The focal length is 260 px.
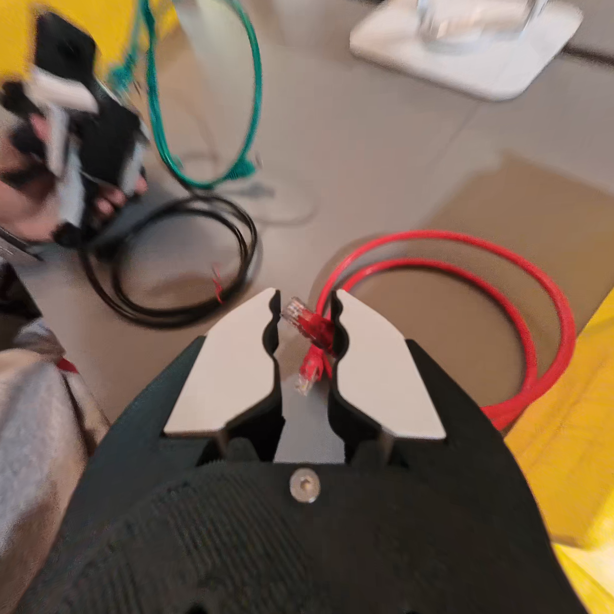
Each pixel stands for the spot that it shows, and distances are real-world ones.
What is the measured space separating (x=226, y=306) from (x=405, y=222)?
0.18 meters

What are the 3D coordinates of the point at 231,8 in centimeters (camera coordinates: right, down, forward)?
(-12.3, -48.9, 42.2)

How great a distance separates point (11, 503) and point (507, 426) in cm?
37.0

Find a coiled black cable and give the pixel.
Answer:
(166,312)

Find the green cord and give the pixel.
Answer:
[255,99]

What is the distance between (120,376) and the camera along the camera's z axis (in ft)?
0.74

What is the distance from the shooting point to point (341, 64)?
0.33m

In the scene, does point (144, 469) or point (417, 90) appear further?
point (417, 90)

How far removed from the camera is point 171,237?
27.2 centimetres

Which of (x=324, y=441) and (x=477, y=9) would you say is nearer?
(x=324, y=441)

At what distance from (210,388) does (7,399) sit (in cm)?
27.5

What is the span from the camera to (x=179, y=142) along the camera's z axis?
324mm

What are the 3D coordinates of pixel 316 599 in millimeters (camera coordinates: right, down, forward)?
(1, 43, 38)

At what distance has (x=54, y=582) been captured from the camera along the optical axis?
4.1 cm

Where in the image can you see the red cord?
(561, 306)

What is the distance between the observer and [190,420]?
0.07 m

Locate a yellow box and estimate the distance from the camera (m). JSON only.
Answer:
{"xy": [564, 465], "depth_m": 0.103}

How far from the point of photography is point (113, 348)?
23.5 centimetres

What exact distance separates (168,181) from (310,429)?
0.31 metres

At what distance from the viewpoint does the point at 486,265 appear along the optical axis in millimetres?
214

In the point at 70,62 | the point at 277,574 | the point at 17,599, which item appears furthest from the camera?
the point at 70,62
